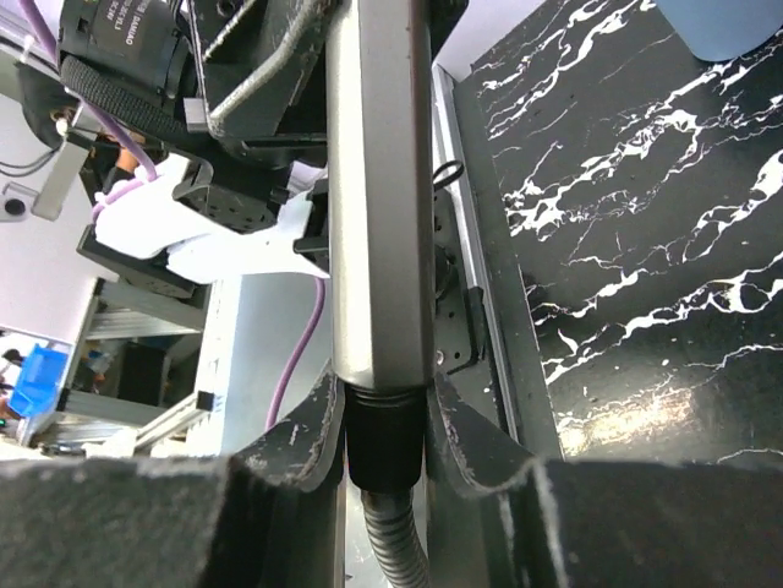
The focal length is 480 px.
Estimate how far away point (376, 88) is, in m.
0.100
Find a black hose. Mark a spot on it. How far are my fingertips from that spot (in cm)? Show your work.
Where the fingertips would meet: pixel (390, 362), depth ≈ 14.9 cm
Black hose: pixel (398, 557), depth ≈ 12.6 cm
Ahead = object depth − fingertip depth = 12.6 − 14.9 = -2.3 cm
Right of the fingertips ≈ 0.2 cm
Down from the fingertips ≈ 4.9 cm
Straight-line distance = √(ahead² + right² + down²) = √((-2.3)² + 0.2² + 4.9²) = 5.4 cm
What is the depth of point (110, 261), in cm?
44.7
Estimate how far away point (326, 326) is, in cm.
58.4
